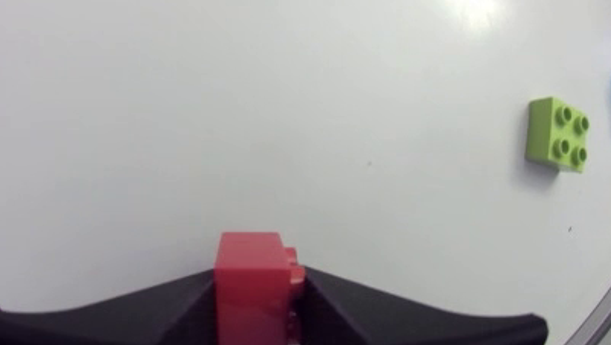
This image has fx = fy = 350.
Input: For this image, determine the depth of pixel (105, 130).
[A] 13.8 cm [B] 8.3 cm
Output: A
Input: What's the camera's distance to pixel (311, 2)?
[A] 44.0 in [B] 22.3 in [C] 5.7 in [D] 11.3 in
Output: C
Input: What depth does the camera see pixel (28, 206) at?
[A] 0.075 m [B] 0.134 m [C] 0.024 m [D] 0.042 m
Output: B
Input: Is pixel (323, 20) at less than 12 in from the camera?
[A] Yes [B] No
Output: A
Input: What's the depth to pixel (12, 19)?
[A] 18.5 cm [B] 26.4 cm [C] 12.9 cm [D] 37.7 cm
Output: C
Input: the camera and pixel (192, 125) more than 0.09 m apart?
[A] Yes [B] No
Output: A
